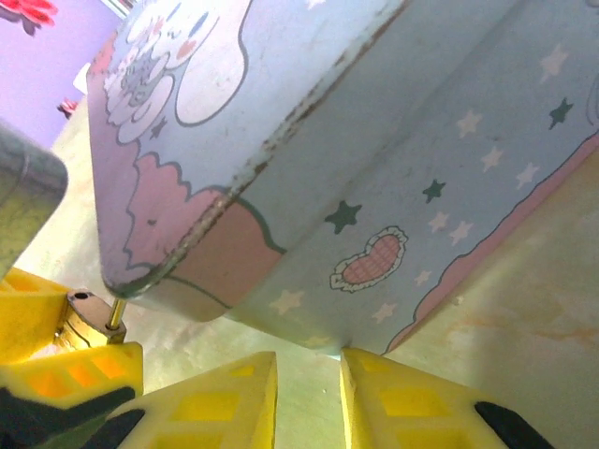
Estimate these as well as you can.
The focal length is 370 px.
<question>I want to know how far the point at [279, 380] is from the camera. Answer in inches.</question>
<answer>4.7 in</answer>
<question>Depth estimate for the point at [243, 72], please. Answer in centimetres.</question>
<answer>6.4 cm</answer>
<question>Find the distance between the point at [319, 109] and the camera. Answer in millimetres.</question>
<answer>51 mm</answer>
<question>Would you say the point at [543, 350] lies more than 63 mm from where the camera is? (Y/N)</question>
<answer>Y</answer>
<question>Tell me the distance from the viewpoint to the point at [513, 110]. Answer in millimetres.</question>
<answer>70 mm</answer>
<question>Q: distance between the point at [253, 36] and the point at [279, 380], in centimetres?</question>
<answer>10.1 cm</answer>
